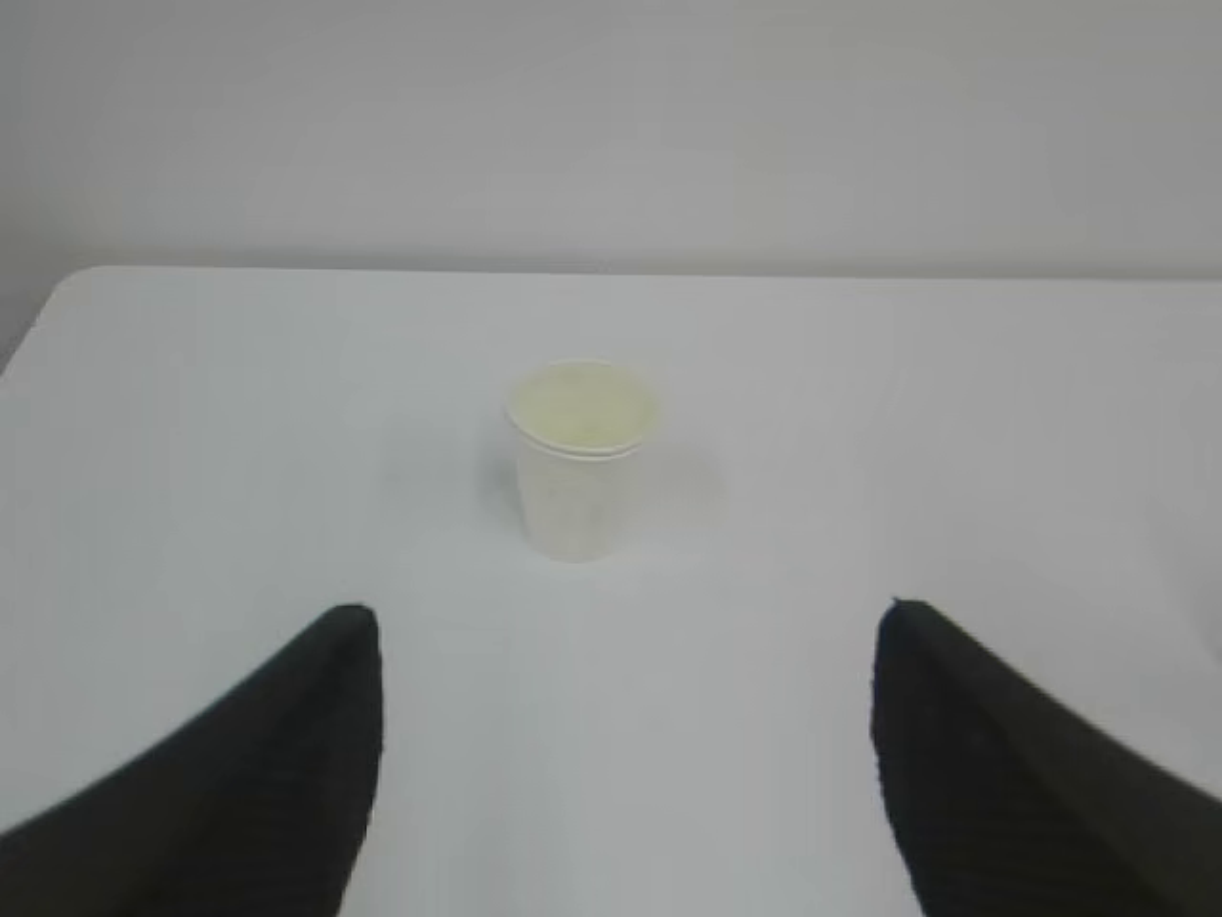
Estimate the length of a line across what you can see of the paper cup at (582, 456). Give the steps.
True size ≈ 10.2 cm
Endpoints: (582, 362), (582, 560)
Size in pixels = 560 - 362 = 198 px
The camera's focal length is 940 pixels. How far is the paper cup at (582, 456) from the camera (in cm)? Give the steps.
Distance = focal length · true size / size in pixels = 940 · 10.2 / 198 = 48.4 cm
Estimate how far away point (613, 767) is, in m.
0.405
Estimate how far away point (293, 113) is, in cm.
61.6
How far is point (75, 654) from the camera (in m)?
0.419
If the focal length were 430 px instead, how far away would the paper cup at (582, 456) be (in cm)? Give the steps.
Distance = focal length · true size / size in pixels = 430 · 10.2 / 198 = 22.2 cm
